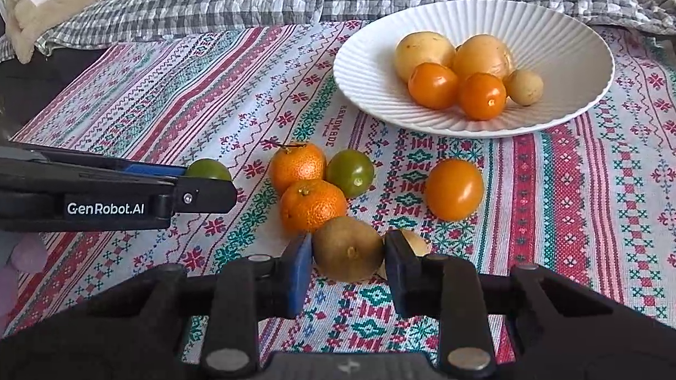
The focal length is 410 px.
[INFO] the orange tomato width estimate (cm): 3.4
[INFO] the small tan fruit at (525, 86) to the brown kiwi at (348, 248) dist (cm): 17.8
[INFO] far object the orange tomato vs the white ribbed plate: white ribbed plate
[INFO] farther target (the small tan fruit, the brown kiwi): small tan fruit
